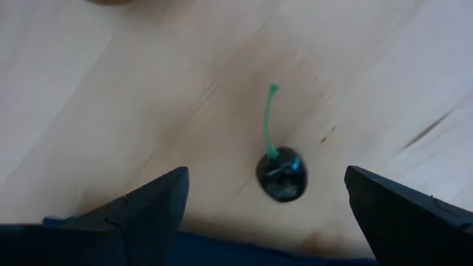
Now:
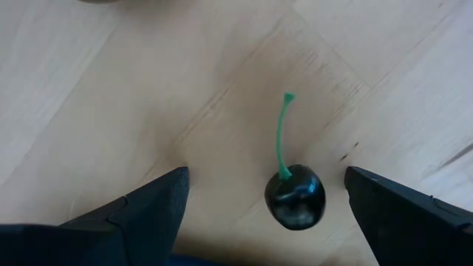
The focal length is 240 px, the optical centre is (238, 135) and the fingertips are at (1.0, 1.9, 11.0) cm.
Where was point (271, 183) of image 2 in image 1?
[261, 163]
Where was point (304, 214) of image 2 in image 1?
[289, 188]
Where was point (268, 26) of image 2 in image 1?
[255, 26]
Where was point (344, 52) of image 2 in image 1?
[320, 49]
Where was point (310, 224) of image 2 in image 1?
[295, 196]
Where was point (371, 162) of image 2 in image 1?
[347, 144]
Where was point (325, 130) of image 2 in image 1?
[308, 116]
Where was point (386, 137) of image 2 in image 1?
[358, 122]
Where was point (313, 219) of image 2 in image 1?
[297, 192]
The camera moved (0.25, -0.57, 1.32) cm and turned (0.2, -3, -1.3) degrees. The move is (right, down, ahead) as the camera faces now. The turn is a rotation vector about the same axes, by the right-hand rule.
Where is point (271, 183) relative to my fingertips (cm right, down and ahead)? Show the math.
Match in image 1: (261, 163)
Lens distortion: small, but there's too little parallax to triangulate reliably
Estimated depth ≈ 10.1 cm
Right of the camera = (x − centre x) × depth / focal length = (271 − 238) × 10.1 / 240 = 1.4 cm
Down from the camera = (y − centre y) × depth / focal length = (183 − 135) × 10.1 / 240 = 2.0 cm
Offset = (right, down, depth) − fingertips = (1.4, 2.0, 10.1) − (1.0, 1.9, 11.0) = (0.4, 0.1, -0.9) cm
If I closed now, would that point be between the fingertips? yes
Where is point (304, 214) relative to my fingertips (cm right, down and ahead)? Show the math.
Match in image 1: (289, 188)
Lens distortion: small
Corrected for the turn = (289, 188) rotated by (-0.2, 3, 1.3) degrees = (301, 191)
Parallax in y = 191 − 214 = -23 px
Pixels from centre = 191 − 135 = 56 px
Depth = (focal length × move down − pixels from centre × move ahead) / parallax = (240 × (-0.57) − 56 × 1.32) / (-23) = (-136.8 − 73.92) / (-23) = -210.72 / (-23) = 9.2 cm
Right of the camera = (x − centre x) × depth / focal length = (304 − 238) × 9.2 / 240 = 2.5 cm
Down from the camera = (y − centre y) × depth / focal length = (214 − 135) × 9.2 / 240 = 3.0 cm
Offset = (right, down, depth) − fingertips = (2.5, 3.0, 9.2) − (1.0, 1.9, 11.0) = (1.5, 1.1, -1.8) cm
If I closed now, would that point be between the fingertips? yes
